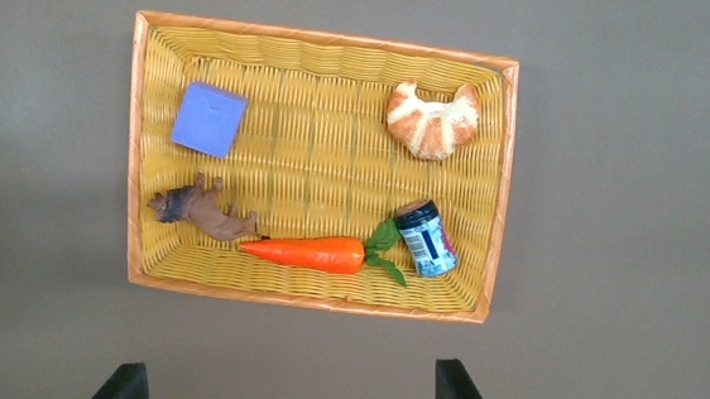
The end-effector-frame vertical offset from the gripper line to the brown toy animal at (192, 203) comes out to 0.3 centimetres up.
Distance from the claw tips to the croissant is estimated at 39.7 centimetres.
To grasp the carrot at (330, 254), the jaws have to slide right.
Ignoring sideways offset, the brown toy animal at (192, 203) is ahead of the fingertips along the tool axis by 36.1 centimetres.
In this image, the depth of the yellow tray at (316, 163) is roughly 56.9 centimetres.
